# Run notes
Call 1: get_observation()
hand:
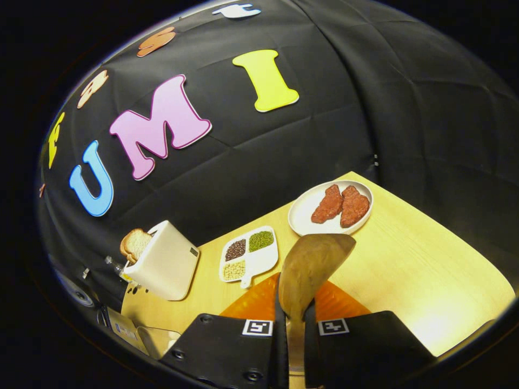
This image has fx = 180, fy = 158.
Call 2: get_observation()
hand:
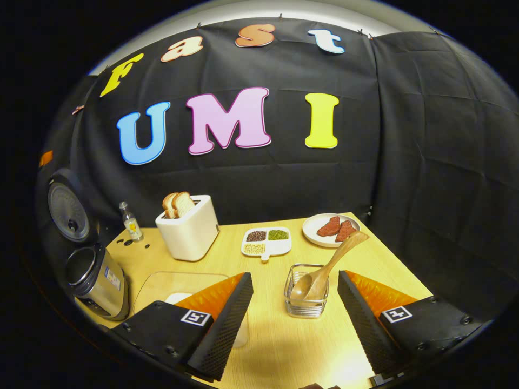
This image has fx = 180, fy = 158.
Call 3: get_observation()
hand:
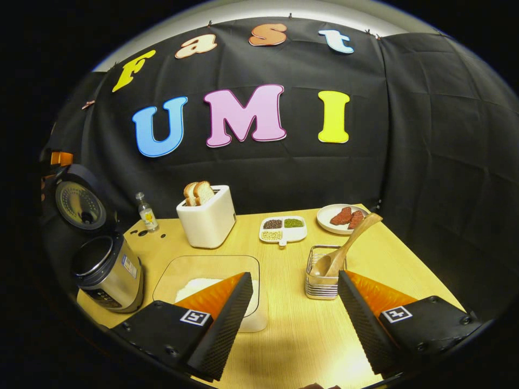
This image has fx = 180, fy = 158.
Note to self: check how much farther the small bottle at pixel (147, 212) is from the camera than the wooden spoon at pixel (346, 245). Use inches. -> 12.8
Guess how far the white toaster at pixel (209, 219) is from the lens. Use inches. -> 19.2
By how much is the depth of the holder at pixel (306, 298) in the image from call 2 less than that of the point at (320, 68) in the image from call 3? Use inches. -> 14.4
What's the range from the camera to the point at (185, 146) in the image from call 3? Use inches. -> 28.0
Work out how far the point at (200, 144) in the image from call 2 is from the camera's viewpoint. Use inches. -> 26.4
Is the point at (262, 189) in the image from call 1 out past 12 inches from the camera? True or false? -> true
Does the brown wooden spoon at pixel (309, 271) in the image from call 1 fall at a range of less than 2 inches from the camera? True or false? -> false
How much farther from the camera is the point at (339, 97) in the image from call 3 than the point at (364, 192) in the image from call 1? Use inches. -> 13.0
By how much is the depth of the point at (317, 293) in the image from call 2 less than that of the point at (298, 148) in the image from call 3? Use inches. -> 19.7
